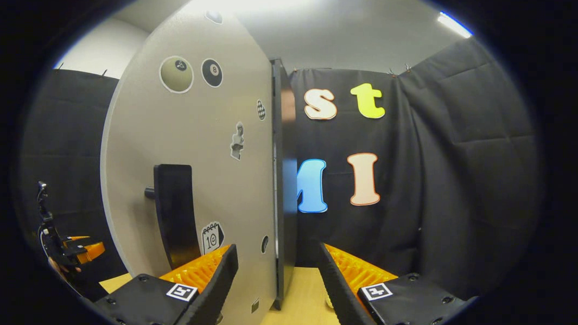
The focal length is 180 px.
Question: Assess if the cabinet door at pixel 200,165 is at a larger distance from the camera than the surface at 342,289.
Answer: Yes

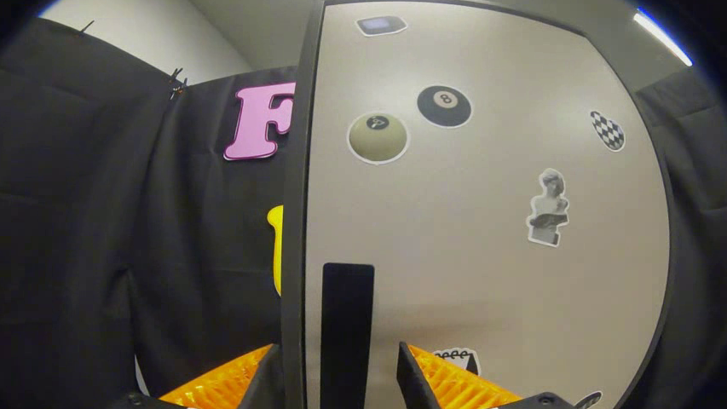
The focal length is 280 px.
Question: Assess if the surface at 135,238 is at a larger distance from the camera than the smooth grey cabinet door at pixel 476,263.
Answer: Yes

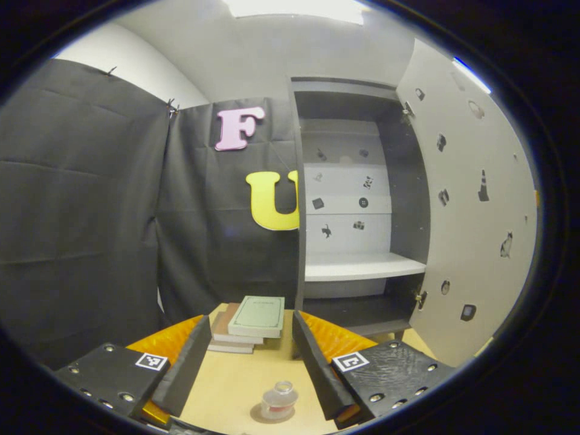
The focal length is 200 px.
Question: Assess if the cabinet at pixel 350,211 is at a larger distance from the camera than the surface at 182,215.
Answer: No

